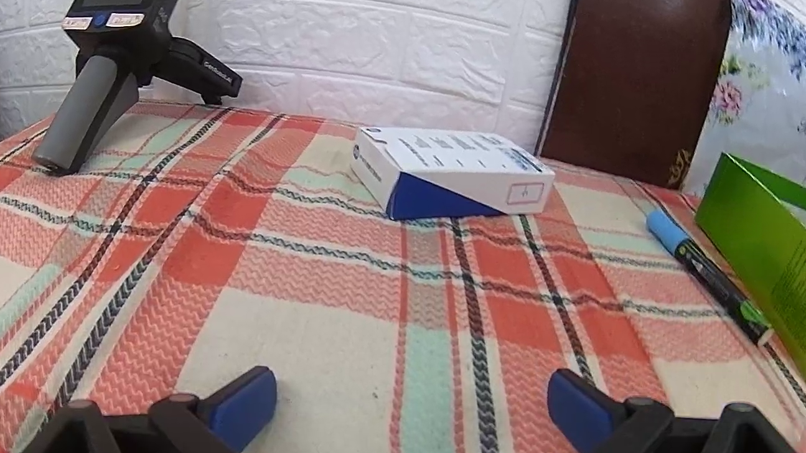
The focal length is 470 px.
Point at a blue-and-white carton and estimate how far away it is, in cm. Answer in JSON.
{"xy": [420, 172], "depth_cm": 24.9}
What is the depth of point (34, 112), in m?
0.397
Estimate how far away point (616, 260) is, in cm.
27.2
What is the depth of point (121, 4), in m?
0.247
